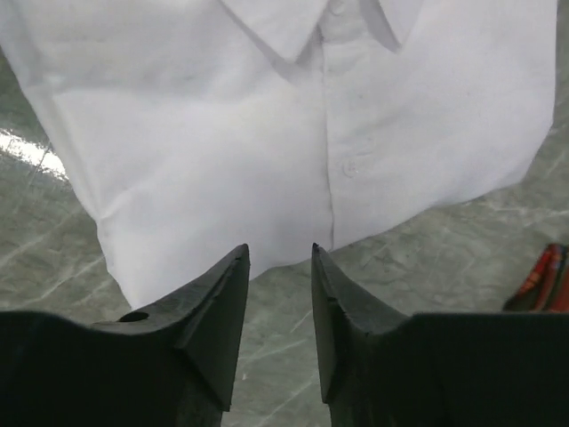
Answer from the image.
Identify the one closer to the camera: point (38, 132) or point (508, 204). Point (38, 132)
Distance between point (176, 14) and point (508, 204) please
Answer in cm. 27.5 cm
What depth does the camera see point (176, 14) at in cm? 16.1 cm
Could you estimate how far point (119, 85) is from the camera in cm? 16.2 cm
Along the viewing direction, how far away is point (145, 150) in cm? 17.1 cm
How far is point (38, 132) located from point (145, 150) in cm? 6.6 cm
